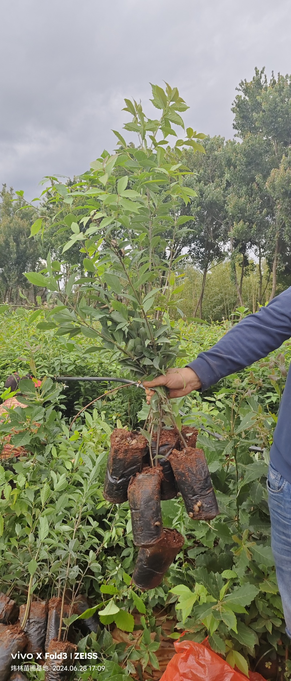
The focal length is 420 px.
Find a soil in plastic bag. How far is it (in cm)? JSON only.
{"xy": [146, 506], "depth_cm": 97.3}
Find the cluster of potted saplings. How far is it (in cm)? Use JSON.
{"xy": [154, 487], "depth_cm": 98.5}
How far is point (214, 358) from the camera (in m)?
1.096
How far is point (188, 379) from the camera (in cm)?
106.9
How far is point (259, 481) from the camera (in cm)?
121.1
